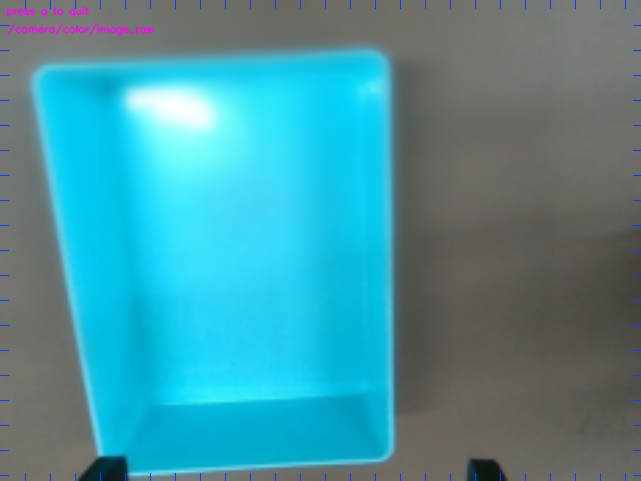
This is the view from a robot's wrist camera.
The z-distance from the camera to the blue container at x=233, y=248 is 527 mm.
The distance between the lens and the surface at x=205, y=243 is 526 mm.
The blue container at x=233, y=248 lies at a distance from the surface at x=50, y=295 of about 175 mm.
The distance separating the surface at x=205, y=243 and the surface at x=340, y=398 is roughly 198 mm.
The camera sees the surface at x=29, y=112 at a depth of 498 mm.
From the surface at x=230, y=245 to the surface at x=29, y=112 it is 203 mm.
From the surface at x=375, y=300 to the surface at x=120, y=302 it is 227 mm.
